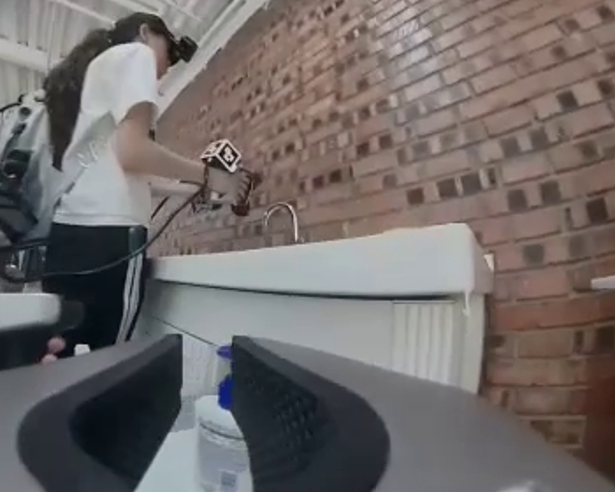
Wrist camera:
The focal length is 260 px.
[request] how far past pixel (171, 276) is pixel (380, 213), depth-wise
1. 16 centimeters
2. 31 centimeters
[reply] 2.
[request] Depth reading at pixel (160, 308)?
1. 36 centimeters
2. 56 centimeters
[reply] 2.
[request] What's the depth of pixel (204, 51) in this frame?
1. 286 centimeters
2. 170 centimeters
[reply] 2.
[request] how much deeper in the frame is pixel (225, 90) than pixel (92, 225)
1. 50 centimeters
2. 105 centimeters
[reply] 2.
